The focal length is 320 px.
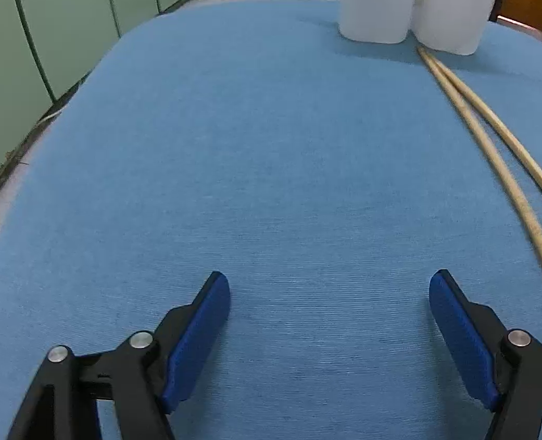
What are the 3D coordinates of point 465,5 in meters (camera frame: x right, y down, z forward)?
(0.159, -0.183, 0.188)

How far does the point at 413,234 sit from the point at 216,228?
3.55 inches

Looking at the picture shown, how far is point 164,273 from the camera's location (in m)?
0.135

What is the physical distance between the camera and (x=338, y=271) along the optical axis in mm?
129

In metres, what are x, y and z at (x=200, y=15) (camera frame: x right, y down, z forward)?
(-0.091, -0.226, 0.303)

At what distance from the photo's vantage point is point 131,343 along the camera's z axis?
0.259ft

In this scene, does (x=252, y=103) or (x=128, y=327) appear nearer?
(x=128, y=327)

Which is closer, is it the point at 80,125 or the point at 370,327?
the point at 370,327

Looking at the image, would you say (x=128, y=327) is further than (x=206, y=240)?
No

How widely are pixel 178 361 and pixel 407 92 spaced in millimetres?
211

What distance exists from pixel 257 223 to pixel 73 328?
0.104 meters

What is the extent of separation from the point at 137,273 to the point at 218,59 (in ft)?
0.602

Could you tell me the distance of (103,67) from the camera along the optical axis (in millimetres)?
253

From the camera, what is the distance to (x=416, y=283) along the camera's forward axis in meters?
0.122

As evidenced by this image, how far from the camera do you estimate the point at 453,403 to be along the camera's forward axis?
9.2 cm

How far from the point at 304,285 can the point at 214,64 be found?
0.190 m

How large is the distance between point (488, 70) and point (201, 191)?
0.264 m

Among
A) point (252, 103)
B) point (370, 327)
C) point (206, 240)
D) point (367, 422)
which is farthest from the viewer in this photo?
point (252, 103)

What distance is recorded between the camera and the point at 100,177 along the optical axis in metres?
0.170

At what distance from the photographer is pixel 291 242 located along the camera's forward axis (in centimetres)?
13.9

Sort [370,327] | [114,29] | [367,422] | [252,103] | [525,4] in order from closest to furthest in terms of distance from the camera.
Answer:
[367,422]
[370,327]
[252,103]
[114,29]
[525,4]

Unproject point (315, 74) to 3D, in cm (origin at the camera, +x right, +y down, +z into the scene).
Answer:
(3.0, -10.5, 21.2)

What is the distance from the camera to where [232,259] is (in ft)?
0.448
